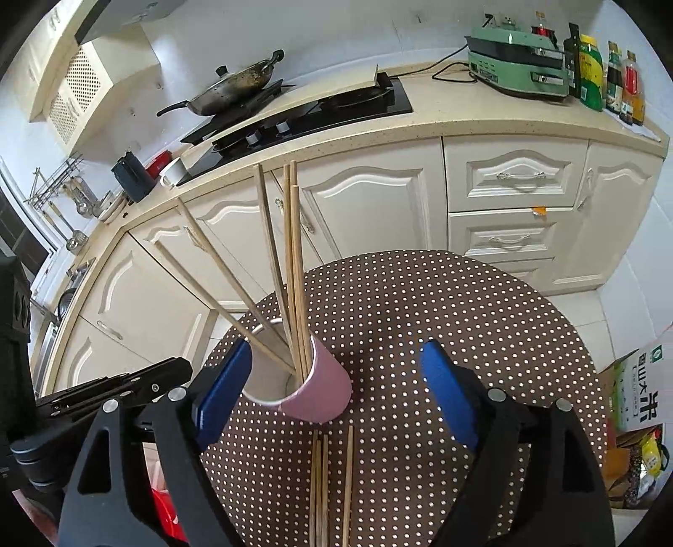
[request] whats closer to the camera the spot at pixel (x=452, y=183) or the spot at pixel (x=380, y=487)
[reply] spot at pixel (x=380, y=487)
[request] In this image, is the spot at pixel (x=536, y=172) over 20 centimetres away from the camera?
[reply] yes
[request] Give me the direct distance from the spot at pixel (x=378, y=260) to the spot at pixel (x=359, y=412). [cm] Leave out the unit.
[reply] 20.7
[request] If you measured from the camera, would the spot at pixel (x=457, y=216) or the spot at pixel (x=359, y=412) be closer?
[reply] spot at pixel (x=359, y=412)
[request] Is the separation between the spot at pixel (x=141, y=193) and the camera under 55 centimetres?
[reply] no
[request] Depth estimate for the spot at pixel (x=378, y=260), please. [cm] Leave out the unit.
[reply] 36.5
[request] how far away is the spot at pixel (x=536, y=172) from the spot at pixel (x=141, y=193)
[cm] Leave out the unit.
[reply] 138.5
